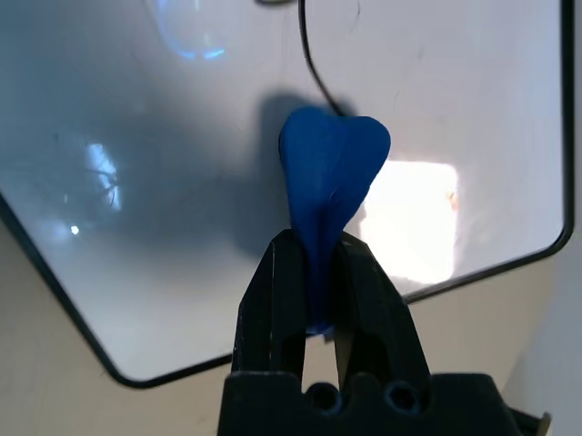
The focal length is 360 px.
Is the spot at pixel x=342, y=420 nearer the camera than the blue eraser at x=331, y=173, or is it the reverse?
the spot at pixel x=342, y=420
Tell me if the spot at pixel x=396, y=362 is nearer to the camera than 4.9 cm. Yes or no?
no
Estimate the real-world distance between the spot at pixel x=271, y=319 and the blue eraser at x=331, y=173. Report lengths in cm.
4.8 cm
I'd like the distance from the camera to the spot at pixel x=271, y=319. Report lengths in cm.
7.7 cm
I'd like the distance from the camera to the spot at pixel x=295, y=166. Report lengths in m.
0.104 m
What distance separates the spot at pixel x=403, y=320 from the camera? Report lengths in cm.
7.9 cm
